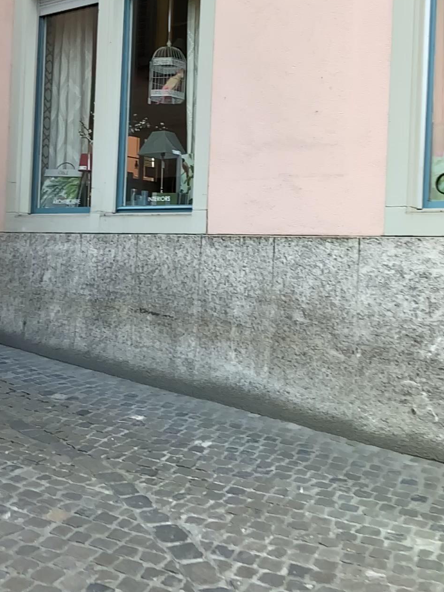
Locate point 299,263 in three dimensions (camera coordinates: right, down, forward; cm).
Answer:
(50, -21, 484)

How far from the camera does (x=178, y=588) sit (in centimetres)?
271

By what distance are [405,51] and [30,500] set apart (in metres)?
3.23

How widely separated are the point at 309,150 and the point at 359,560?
8.85ft

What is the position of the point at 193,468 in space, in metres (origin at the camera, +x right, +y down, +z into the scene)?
(-0.15, 0.88, 3.93)

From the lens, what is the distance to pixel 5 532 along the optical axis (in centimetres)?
299

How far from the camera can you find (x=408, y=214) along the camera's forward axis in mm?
4492

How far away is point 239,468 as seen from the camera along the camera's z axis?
397 cm

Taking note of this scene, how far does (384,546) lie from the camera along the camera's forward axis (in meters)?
3.14

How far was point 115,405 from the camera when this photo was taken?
496 cm

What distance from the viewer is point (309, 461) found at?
4162 mm

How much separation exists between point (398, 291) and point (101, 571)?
2.47 meters

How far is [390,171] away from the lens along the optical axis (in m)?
4.51

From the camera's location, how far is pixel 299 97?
4.87 m

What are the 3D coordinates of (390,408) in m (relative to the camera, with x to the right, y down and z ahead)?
(0.99, 0.66, 4.48)
